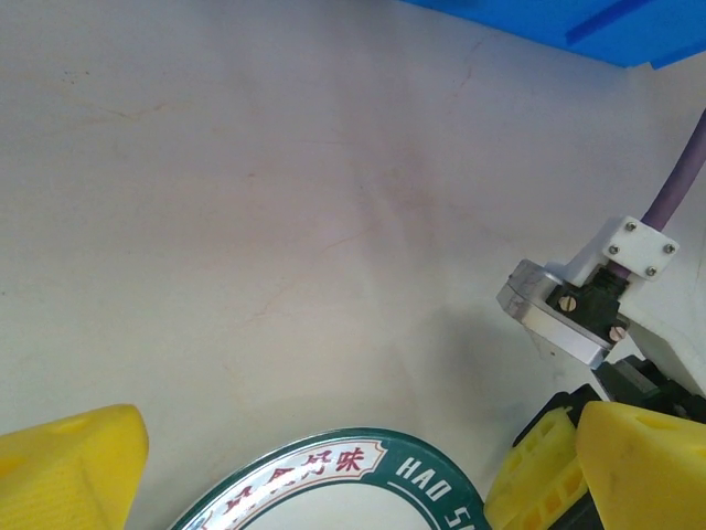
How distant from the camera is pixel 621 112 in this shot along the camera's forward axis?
0.31 m

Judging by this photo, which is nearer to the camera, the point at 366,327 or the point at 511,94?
the point at 366,327

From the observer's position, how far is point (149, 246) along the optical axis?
15.8 cm

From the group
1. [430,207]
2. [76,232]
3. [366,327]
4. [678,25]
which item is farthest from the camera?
[678,25]

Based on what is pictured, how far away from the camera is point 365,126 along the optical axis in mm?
202

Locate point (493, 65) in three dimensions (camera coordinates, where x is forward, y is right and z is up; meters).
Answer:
(0.252, 0.082, 0.116)

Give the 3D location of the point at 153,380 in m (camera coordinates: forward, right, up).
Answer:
(0.156, -0.072, -0.042)

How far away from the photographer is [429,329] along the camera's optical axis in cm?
21.6

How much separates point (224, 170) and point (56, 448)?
0.389ft

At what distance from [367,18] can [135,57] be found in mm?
112

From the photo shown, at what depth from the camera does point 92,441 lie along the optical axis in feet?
0.25

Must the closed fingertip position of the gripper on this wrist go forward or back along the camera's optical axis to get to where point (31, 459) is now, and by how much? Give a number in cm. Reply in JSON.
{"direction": "back", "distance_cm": 2.4}

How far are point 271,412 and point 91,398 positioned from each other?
0.07 meters

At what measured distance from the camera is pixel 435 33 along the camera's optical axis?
0.23 m

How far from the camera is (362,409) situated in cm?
19.6

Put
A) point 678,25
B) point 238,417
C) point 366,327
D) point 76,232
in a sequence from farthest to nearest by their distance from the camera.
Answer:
1. point 678,25
2. point 366,327
3. point 238,417
4. point 76,232

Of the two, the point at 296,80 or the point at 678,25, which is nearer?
the point at 296,80

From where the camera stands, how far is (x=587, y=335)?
0.15 metres

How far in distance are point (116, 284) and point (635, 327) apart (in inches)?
7.38

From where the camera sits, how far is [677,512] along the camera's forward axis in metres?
0.07

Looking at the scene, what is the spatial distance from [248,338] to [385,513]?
0.329ft

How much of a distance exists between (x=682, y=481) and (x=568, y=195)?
241mm

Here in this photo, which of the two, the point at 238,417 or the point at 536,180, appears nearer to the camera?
the point at 238,417

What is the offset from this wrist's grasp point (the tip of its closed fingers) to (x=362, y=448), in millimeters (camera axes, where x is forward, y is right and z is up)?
(85, 2, -41)

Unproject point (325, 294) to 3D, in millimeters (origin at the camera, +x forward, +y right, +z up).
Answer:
(187, -12, -13)

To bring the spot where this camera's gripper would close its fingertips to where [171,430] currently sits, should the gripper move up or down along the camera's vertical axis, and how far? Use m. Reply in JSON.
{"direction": "down", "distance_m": 0.026}

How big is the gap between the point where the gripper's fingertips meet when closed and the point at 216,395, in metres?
0.09
